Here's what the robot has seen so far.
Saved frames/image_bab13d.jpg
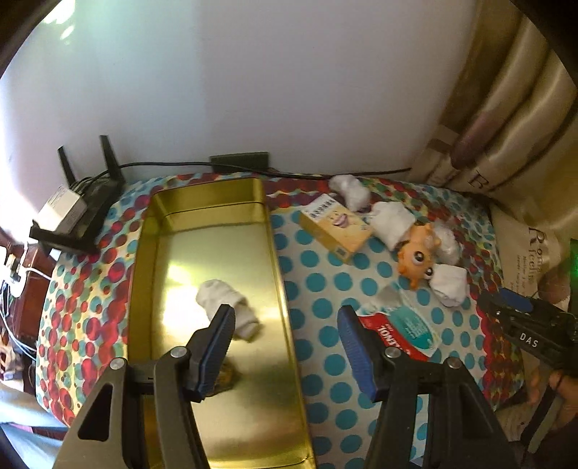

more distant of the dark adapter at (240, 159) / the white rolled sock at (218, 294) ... the dark adapter
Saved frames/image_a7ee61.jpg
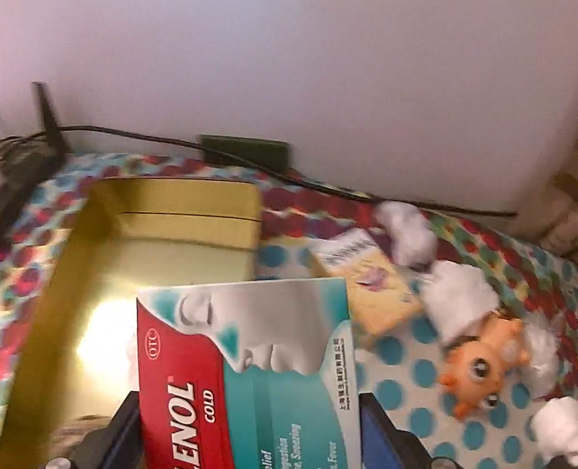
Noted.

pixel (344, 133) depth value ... 355 millimetres
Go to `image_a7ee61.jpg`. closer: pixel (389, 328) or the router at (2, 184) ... pixel (389, 328)
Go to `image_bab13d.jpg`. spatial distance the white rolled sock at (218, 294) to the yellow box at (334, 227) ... 163 millimetres
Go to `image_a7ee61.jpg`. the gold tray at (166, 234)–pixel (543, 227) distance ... 461 millimetres
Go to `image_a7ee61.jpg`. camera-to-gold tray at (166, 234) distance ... 302 millimetres
